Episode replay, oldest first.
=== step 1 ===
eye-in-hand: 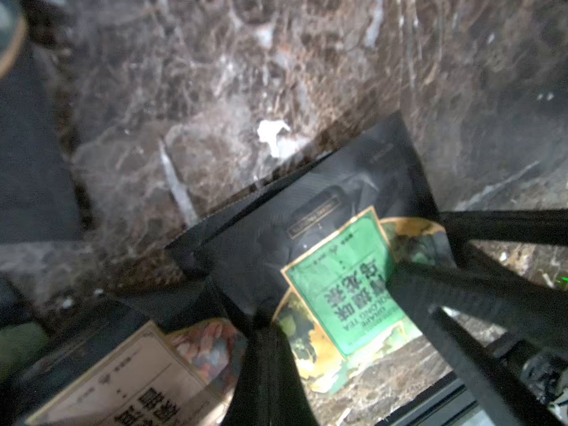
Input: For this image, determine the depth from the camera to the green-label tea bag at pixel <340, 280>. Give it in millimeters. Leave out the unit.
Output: 87
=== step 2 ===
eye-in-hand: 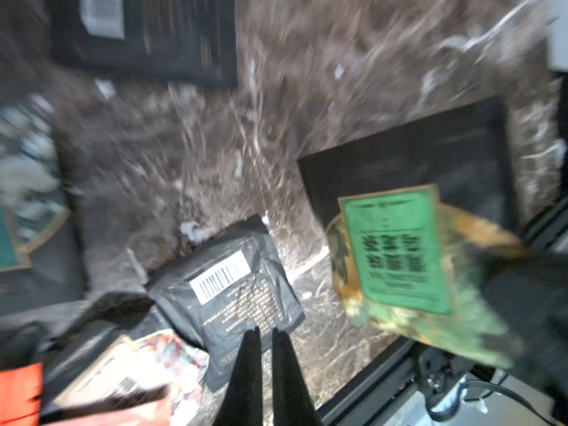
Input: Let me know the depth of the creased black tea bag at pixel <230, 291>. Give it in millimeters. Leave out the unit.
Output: 159
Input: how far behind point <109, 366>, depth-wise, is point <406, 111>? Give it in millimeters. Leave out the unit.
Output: 83
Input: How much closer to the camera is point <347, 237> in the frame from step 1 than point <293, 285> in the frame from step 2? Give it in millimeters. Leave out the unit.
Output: 96
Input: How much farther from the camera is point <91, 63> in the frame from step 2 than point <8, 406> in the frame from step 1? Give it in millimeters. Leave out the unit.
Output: 56
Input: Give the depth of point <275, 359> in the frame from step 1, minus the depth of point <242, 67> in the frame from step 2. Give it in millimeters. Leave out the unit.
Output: -69
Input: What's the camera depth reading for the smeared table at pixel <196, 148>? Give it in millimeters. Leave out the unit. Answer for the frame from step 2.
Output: 139
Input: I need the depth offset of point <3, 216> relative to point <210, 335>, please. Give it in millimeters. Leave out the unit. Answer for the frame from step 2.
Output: -56
